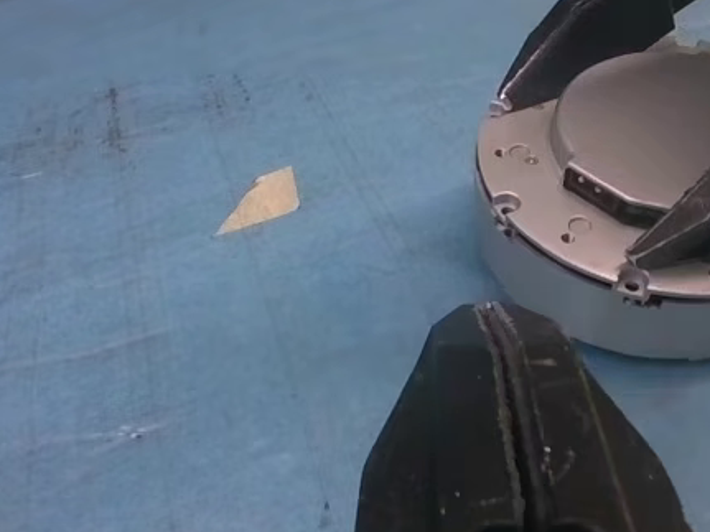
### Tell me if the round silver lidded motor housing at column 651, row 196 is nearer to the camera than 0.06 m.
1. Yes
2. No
2

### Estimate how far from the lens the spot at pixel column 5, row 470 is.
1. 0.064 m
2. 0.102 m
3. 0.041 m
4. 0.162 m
4

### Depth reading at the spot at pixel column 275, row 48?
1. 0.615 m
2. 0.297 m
2

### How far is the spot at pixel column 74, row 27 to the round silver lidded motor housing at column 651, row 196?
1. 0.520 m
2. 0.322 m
2

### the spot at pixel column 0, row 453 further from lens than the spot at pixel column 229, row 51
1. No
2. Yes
1

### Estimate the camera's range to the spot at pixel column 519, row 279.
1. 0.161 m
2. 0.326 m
1

